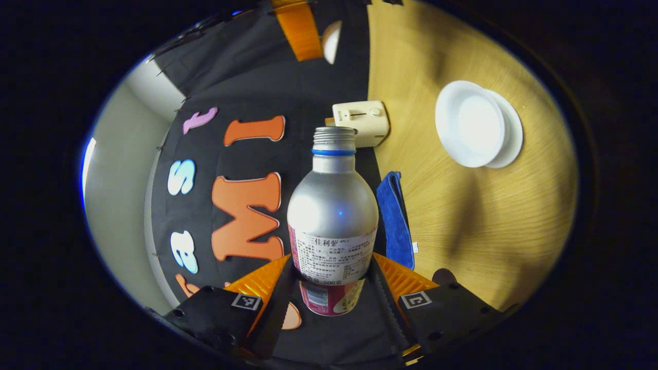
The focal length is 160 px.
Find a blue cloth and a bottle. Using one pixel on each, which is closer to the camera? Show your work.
Blue cloth: at (389, 191), depth ≈ 44.5 cm
Bottle: at (332, 207), depth ≈ 8.7 cm
Comparison: 8.7 < 44.5
Answer: bottle
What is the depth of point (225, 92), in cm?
56.2
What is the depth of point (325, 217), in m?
0.086
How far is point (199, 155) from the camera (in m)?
0.623
